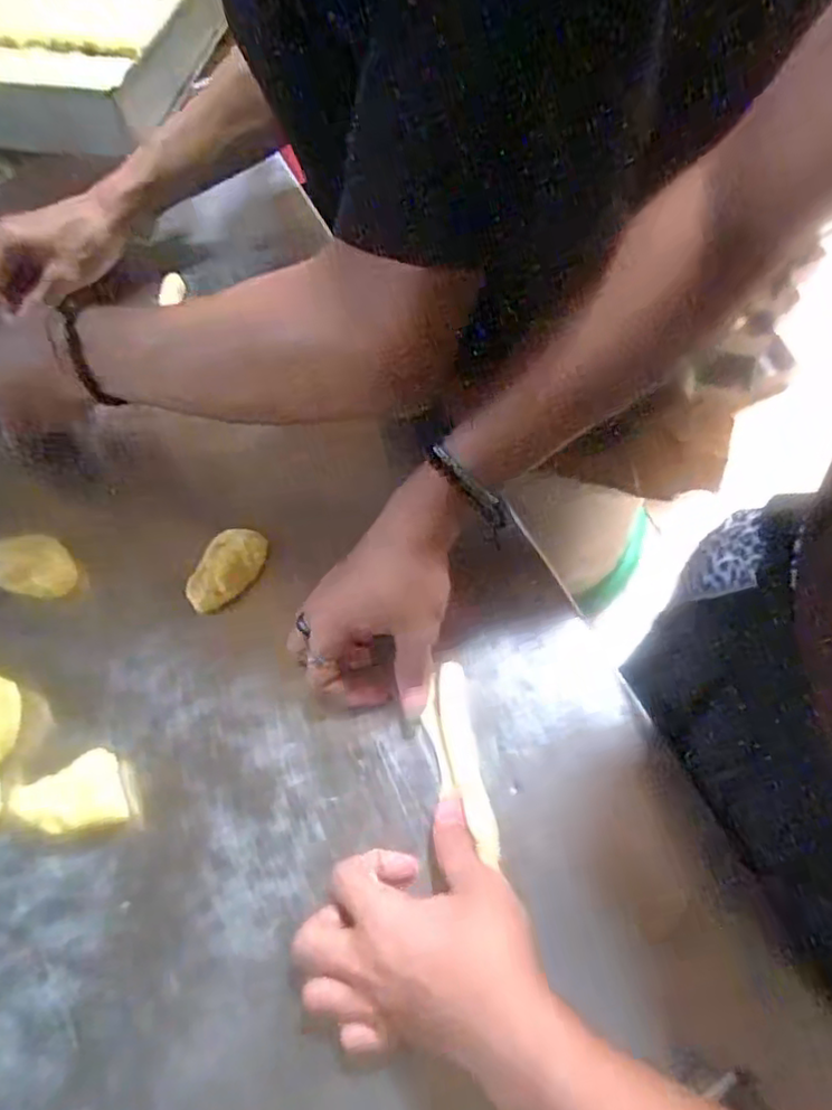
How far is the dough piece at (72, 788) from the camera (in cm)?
40.7
